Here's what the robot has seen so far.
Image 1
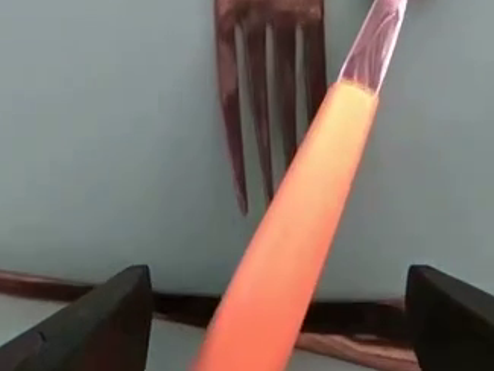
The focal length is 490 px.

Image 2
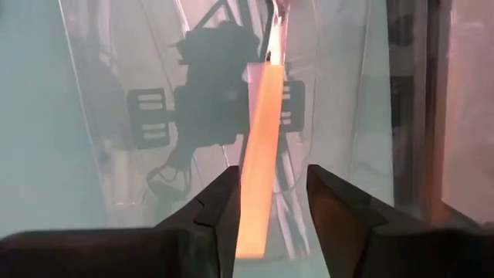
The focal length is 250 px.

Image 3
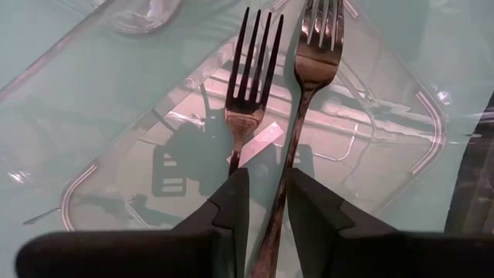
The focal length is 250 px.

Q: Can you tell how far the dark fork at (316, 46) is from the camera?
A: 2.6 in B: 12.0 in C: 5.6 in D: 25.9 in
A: C
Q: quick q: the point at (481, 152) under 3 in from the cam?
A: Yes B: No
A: B
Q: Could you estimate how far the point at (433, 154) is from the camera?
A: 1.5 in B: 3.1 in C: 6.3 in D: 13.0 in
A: C
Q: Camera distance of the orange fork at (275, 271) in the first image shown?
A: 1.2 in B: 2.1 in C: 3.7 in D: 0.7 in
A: C
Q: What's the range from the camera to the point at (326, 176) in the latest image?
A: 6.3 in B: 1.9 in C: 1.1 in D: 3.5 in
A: A
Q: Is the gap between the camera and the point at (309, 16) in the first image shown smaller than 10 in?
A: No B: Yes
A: B
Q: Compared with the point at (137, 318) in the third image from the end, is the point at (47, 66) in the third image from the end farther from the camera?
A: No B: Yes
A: B
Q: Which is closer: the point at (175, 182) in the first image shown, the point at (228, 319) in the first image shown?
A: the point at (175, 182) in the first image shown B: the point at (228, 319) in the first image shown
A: B
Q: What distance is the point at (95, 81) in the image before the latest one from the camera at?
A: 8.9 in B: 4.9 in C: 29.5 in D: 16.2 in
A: B
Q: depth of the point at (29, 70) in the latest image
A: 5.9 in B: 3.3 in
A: A
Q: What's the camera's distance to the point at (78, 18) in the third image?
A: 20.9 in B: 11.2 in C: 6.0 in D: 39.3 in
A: C
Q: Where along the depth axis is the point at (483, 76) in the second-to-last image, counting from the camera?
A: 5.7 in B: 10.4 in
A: A
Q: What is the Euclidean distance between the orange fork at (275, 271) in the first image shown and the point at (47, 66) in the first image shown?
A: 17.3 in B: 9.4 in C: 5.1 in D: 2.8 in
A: D
